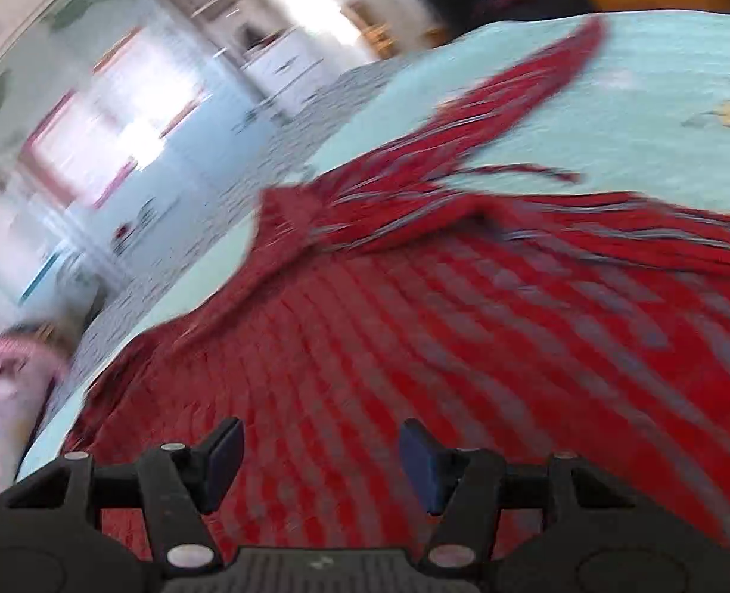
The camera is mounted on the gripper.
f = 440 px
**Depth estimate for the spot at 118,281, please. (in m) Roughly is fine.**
2.37 m

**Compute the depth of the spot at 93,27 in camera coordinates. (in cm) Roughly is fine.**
180 cm

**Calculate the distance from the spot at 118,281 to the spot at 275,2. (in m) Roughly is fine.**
2.06 m

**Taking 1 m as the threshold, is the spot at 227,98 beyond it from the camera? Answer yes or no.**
Yes

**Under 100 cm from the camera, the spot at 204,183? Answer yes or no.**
No

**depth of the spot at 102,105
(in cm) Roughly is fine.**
199 cm

